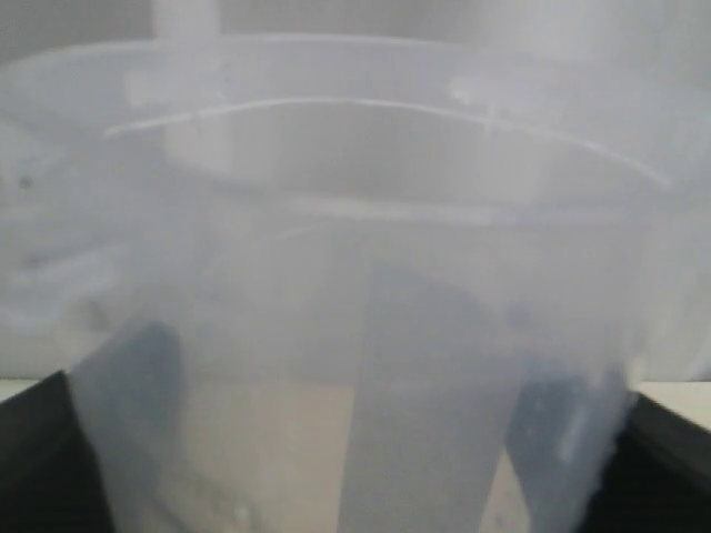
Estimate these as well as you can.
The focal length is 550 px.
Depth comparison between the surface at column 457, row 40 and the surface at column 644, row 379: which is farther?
The surface at column 644, row 379.

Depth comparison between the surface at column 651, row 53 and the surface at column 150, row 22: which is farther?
The surface at column 651, row 53.

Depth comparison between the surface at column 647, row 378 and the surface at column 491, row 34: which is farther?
The surface at column 647, row 378.

